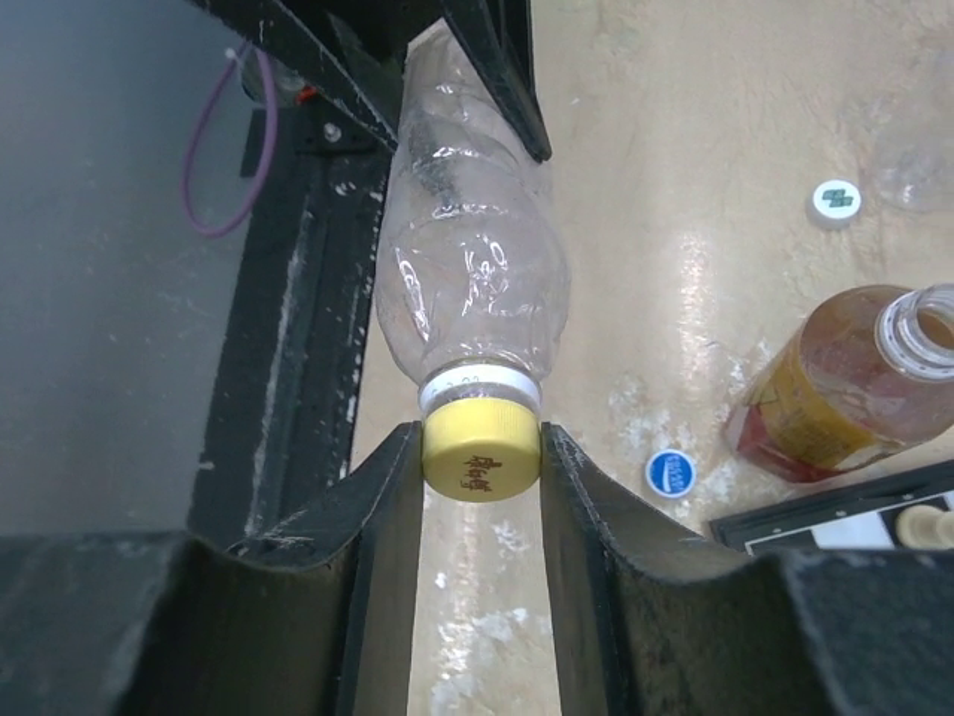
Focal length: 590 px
Q1. If this were one lens of a stereo pair, which would show the larger disparity between left and right images: the yellow cap at (x=482, y=440) or the bottle at (x=856, y=391)?
A. the bottle
B. the yellow cap
A1. B. the yellow cap

Q2. To check whether a tray fits between them, you run a ruler from the blue cap at (x=671, y=470) toward the bottle at (x=856, y=391). Which way in the picture does it point, right or left?
A. right
B. left
A2. A. right

Q3. If the bottle at (x=856, y=391) were turned to face toward the yellow cap at (x=482, y=440), which way would it face in the image, left or right?
A. right
B. left
A3. B. left

Q4. If the blue cap at (x=671, y=470) tows the yellow cap at (x=482, y=440) behind it, which way is the pair heading in the image, left or right?
A. right
B. left
A4. A. right

Q5. If a robot cleared objects in order of distance from the camera, farthest first, would the yellow cap at (x=482, y=440) be cleared before the bottle at (x=856, y=391)?
A. no
B. yes
A5. A. no

